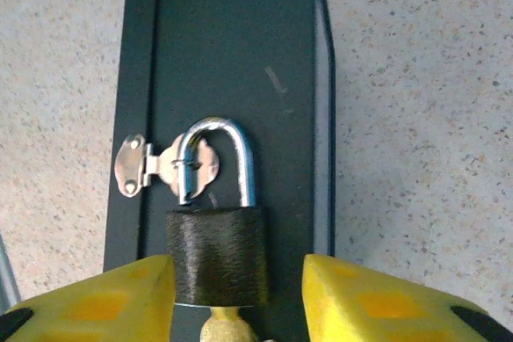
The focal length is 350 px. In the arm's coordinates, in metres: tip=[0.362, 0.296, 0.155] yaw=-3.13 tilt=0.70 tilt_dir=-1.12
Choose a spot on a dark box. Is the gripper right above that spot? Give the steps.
Dark box: at (241, 53)
Going straight down, the gripper lands at: (242, 269)
Error right in the image: about -0.004 m
Error up in the image: about 0.070 m
Image right, in the arm's axes = (cos(yaw), sin(yaw)) = (cos(-3.13), sin(-3.13)) = (-1.000, -0.012)
Image up, in the arm's axes = (-sin(yaw), cos(yaw)) = (0.012, -1.000)
Move = error right * image right + error up * image up = -0.004 * (-1.000, -0.012) + 0.070 * (0.012, -1.000) = (0.005, -0.070) m
New position = tip + move = (0.362, 0.296) + (0.005, -0.070) = (0.367, 0.226) m
Distance to move = sqrt(0.005^2 + (-0.070)^2) = 0.070 m
Lined up (within 0.02 m)? 0.070 >= 0.02, so no
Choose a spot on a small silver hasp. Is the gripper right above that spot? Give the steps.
Small silver hasp: at (148, 165)
Going straight down, the gripper lands at: (242, 269)
Error right in the image: about -0.038 m
Error up in the image: about 0.031 m
Image right, in the arm's axes = (cos(yaw), sin(yaw)) = (cos(-3.13), sin(-3.13)) = (-1.000, -0.012)
Image up, in the arm's axes = (-sin(yaw), cos(yaw)) = (0.012, -1.000)
Move = error right * image right + error up * image up = -0.038 * (-1.000, -0.012) + 0.031 * (0.012, -1.000) = (0.038, -0.031) m
New position = tip + move = (0.362, 0.296) + (0.038, -0.031) = (0.400, 0.265) m
Distance to move = sqrt(0.038^2 + (-0.031)^2) = 0.049 m
Lined up (within 0.02 m)? 0.049 >= 0.02, so no
